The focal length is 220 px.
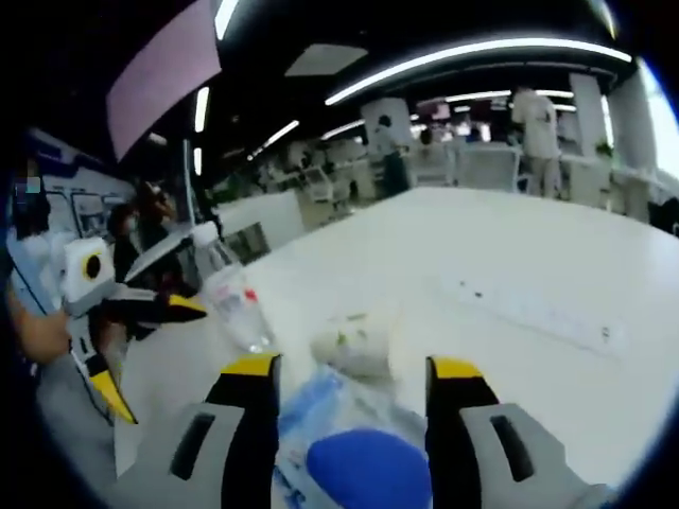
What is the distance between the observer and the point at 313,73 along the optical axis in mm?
2555

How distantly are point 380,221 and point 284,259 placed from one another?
28.2 cm

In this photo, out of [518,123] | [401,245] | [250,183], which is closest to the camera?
[401,245]

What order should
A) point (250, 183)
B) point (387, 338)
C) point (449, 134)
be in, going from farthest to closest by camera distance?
point (250, 183) > point (449, 134) > point (387, 338)

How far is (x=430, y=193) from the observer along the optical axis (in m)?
0.789

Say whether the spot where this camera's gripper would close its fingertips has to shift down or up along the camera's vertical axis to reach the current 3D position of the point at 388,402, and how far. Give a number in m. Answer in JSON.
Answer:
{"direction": "down", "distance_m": 0.067}

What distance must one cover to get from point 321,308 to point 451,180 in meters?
2.675

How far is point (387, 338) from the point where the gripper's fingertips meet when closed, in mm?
50

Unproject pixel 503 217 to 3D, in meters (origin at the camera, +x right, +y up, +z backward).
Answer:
(0.381, 0.101, -0.459)

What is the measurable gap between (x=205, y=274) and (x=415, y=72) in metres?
5.466

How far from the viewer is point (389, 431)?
0.136 meters

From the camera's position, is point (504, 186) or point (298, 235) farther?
point (298, 235)

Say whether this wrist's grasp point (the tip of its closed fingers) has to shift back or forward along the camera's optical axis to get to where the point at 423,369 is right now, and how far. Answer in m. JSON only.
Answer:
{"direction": "forward", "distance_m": 0.070}

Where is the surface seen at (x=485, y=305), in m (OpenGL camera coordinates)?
(0.173, -0.061, -0.247)

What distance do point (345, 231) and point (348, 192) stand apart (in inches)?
117.04

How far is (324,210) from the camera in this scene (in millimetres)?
3563

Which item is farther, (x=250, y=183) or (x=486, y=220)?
(x=250, y=183)

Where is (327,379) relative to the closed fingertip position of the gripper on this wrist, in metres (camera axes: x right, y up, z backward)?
(-0.032, -0.058, -0.061)

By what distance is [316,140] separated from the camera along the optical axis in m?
4.854

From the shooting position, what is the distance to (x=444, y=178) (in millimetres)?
2482

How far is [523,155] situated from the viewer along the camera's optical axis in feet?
5.239

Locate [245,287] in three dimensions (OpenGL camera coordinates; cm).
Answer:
(-12.3, -3.5, -24.4)

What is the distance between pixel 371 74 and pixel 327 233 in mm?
4112

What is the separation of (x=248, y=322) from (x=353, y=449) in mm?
189

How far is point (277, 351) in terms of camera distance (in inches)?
10.47

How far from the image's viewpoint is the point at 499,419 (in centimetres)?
4.8

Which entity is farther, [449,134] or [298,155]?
[298,155]
